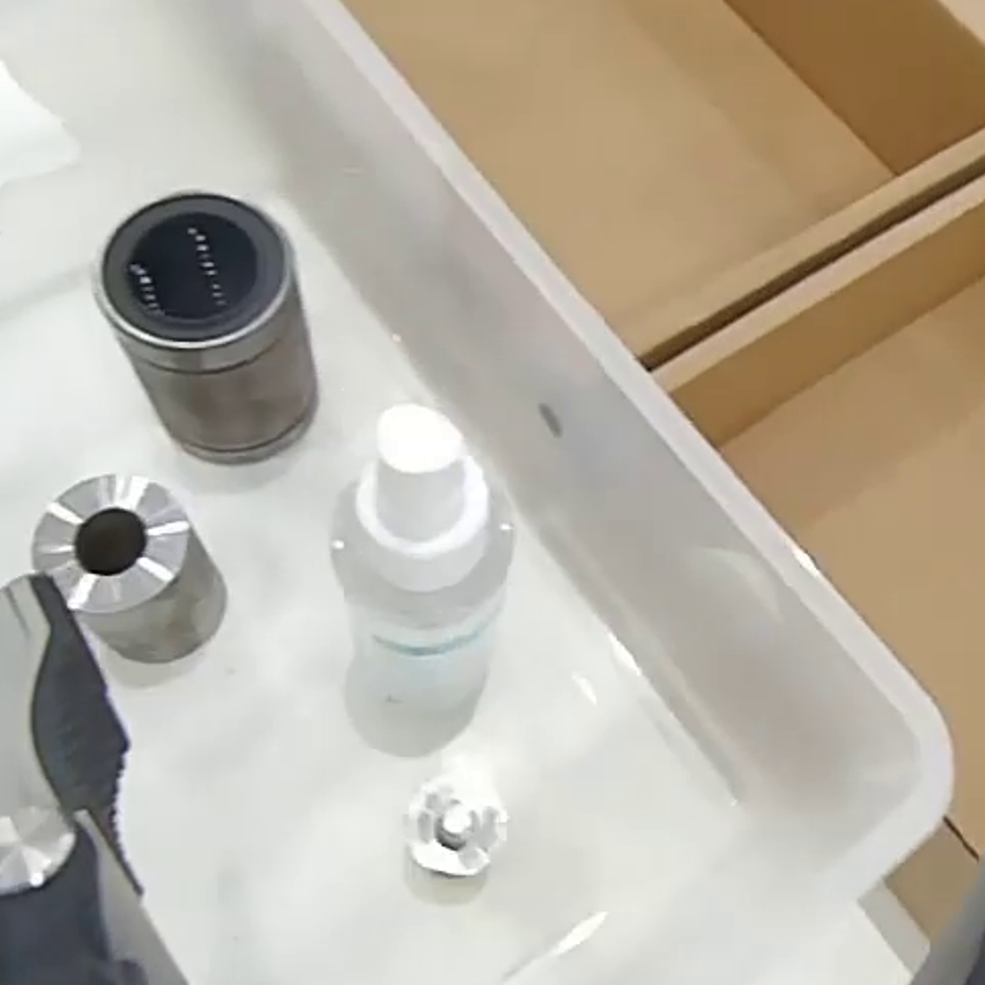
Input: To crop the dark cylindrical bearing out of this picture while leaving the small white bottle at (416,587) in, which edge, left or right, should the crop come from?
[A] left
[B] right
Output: [A] left
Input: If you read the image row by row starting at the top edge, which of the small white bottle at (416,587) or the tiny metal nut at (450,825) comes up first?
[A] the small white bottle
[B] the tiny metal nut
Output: [A] the small white bottle
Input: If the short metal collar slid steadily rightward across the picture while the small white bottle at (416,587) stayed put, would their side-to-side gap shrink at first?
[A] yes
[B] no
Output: [A] yes
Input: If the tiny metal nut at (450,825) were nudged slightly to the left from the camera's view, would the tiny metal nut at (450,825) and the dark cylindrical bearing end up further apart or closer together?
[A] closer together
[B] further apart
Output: [A] closer together
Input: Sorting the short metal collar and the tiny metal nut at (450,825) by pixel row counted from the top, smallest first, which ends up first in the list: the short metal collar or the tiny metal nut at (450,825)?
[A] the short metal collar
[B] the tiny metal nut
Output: [A] the short metal collar
